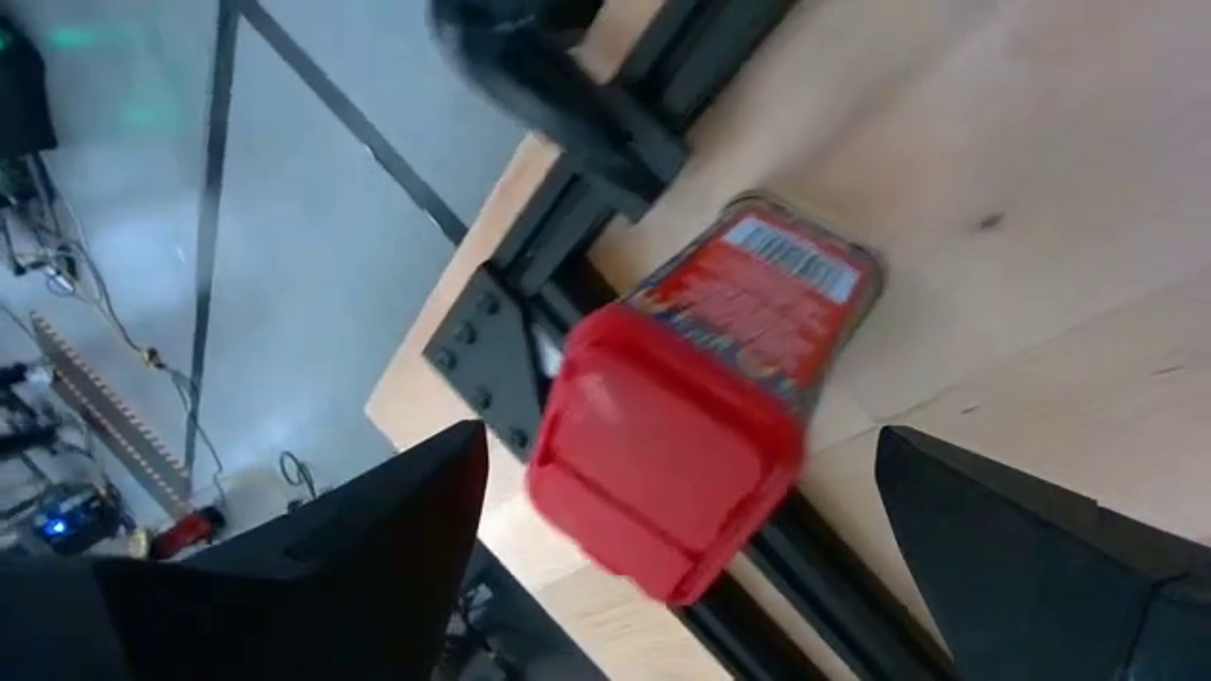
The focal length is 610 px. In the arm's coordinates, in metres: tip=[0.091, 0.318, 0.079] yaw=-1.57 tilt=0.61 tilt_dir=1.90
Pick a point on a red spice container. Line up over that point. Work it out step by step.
Red spice container: at (701, 426)
Where the gripper would land: (667, 453)
Error right in the picture ≈ 0.006 m
Error up in the picture ≈ 0.009 m
Picture right, in the arm's axes = (cos(yaw), sin(yaw)) = (cos(-1.57), sin(-1.57)) = (0.001, -1.000)
Picture up, in the arm's axes = (-sin(yaw), cos(yaw)) = (1.000, 0.001)
Move = error right × picture right + error up × picture up = 0.006 × (0.001, -1.000) + 0.009 × (1.000, 0.001) = (0.009, -0.006) m
Goal = tip + move = (0.091, 0.318) + (0.009, -0.006) = (0.100, 0.312) m
Distance to move = √(0.009² + (-0.006)²) = 0.011 m
Lined up to begin with (within 0.02 m)? 0.011 < 0.02, so yes
